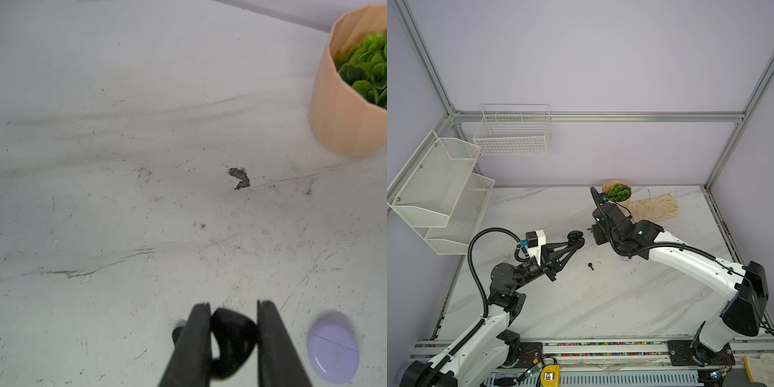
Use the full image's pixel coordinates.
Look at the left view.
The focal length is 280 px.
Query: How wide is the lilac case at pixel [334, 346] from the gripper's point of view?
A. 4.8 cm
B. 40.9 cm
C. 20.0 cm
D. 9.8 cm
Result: A
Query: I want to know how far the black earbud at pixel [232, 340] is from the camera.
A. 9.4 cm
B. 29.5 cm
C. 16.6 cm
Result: A
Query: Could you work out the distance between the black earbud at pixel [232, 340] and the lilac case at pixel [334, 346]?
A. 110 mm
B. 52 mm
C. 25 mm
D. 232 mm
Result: D
